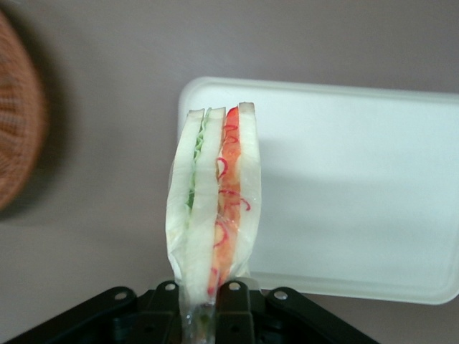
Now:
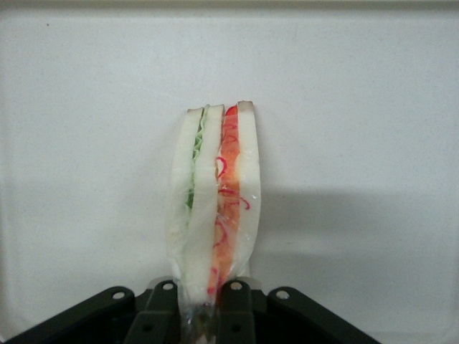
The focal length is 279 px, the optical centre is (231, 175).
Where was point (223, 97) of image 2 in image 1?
[328, 142]
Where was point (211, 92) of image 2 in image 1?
[321, 138]
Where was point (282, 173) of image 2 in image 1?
[357, 189]
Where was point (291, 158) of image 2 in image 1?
[364, 180]
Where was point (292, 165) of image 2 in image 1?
[364, 184]
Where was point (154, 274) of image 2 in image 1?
[272, 242]
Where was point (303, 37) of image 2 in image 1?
[380, 110]
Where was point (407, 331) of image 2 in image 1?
[420, 286]
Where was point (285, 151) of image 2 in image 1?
[361, 176]
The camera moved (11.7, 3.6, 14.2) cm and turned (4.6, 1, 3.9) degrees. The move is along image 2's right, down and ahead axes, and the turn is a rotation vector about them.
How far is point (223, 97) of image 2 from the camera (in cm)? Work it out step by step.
Same point in image 1: (328, 142)
Lens distortion: small
Corrected for the turn = (328, 142) rotated by (-4.6, -1, -3.9) degrees = (320, 158)
Disparity in x = 320 - 223 = 97 px
Pixels from centre = 320 - 231 = 89 px
Depth = (focal length * move right - pixels from centre * move ahead) / disparity = (279 * 11.7 - 89 * 14.2) / 97 = (3264.3 - 1263.8) / 97 = 2000.5 / 97 = 20.6 cm
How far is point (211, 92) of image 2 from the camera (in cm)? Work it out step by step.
Same point in image 1: (321, 138)
Lens distortion: small
Corrected for the turn = (321, 138) rotated by (-4.6, -1, -3.9) degrees = (313, 155)
Disparity in x = 313 - 211 = 102 px
Pixels from centre = 313 - 231 = 82 px
Depth = (focal length * move right - pixels from centre * move ahead) / disparity = (279 * 11.7 - 82 * 14.2) / 102 = (3264.3 - 1164.4) / 102 = 2099.9 / 102 = 20.6 cm
